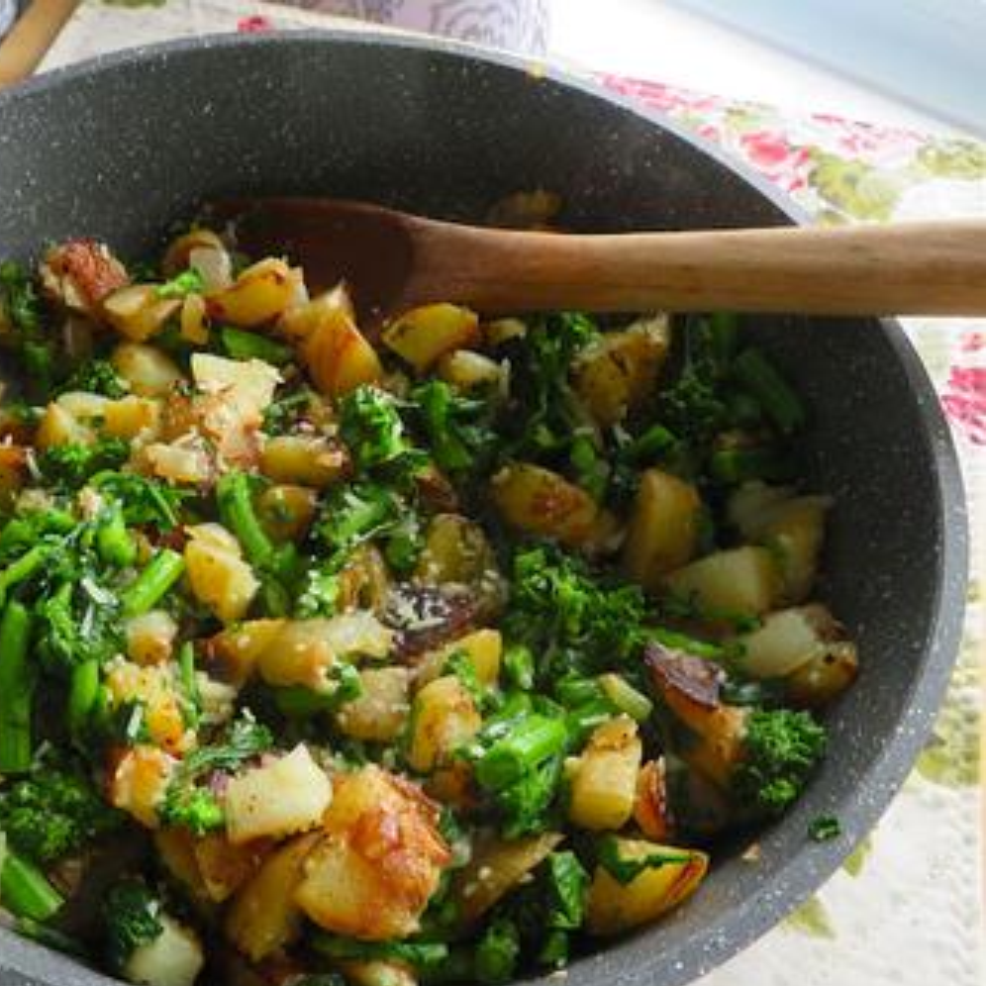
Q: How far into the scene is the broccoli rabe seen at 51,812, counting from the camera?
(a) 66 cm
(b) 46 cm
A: b
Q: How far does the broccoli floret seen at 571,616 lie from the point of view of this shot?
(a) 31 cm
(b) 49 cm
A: b
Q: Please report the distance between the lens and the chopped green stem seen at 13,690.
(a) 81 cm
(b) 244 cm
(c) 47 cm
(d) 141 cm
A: c
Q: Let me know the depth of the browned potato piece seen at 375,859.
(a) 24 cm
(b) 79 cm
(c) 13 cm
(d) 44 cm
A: d
